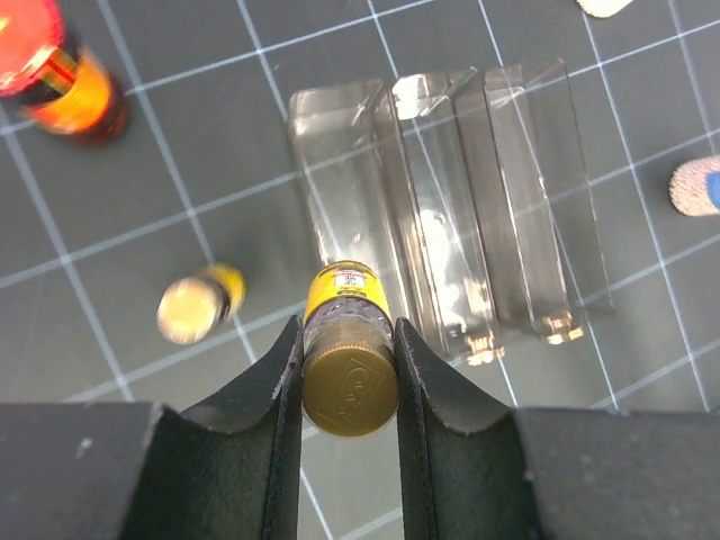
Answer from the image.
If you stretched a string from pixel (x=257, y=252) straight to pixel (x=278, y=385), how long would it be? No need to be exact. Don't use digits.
twelve inches

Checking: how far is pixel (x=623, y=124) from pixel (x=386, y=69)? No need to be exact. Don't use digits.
ten inches

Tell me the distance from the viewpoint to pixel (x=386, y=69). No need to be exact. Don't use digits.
sixteen inches

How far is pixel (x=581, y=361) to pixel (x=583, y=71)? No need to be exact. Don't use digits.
twelve inches

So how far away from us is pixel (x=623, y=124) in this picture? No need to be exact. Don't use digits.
eighteen inches

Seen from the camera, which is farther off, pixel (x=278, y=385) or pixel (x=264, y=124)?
pixel (x=264, y=124)

